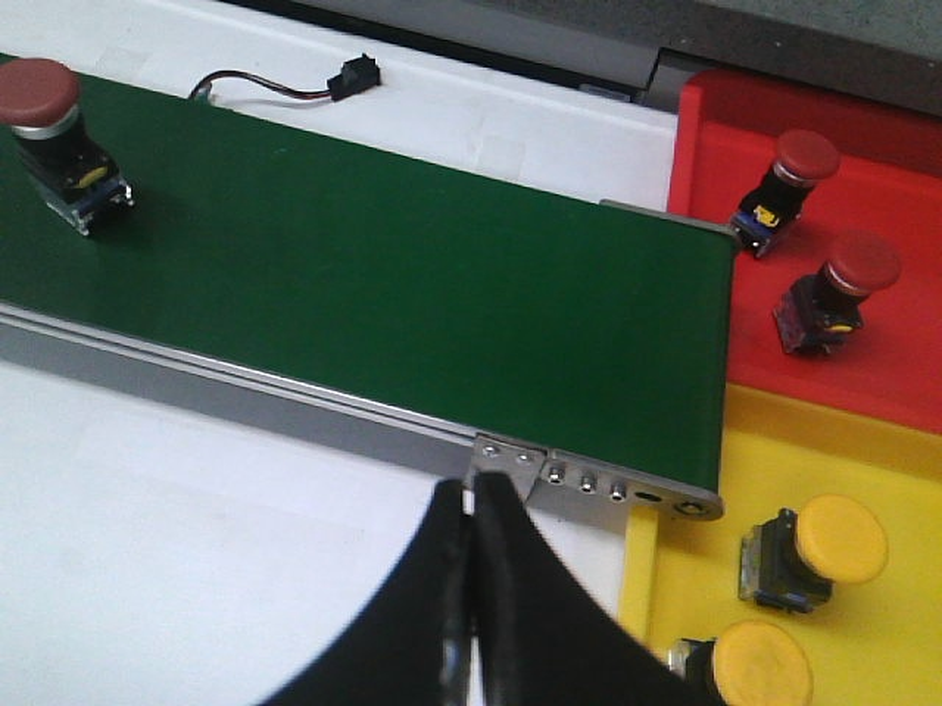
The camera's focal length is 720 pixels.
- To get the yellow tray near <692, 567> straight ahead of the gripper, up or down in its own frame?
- In the gripper frame, the vertical direction toward the yellow tray near <692, 567> is down.
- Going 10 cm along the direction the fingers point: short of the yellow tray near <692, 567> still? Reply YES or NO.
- YES
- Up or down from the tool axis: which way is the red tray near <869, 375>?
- In the tool frame, the vertical direction toward the red tray near <869, 375> is down.
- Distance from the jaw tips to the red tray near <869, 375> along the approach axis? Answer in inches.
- Measured along the approach axis, the fingertips are short of the red tray near <869, 375> by 11.9 in.
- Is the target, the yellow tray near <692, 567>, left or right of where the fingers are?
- To center on the yellow tray near <692, 567>, the arm must translate right.
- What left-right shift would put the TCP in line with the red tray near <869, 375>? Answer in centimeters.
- To be in line with the red tray near <869, 375>, the fingertips should slide 23.3 cm right.
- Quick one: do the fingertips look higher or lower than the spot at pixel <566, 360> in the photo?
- In the photo, the fingertips appear lower than the spot at pixel <566, 360>.
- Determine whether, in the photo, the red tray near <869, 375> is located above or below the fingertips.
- In the photo, the red tray near <869, 375> is above the fingertips.
